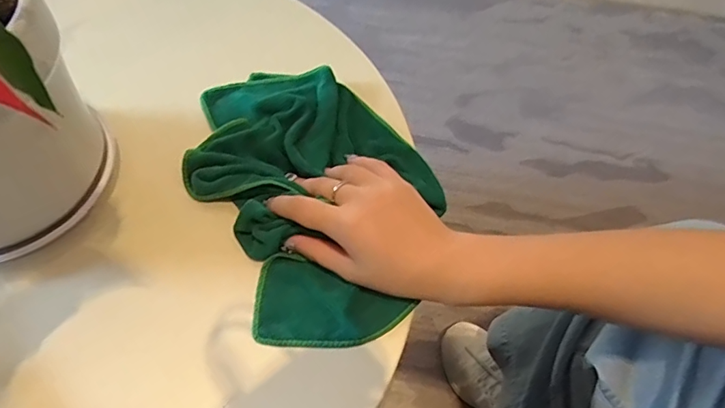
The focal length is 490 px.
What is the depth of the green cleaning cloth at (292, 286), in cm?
40.1
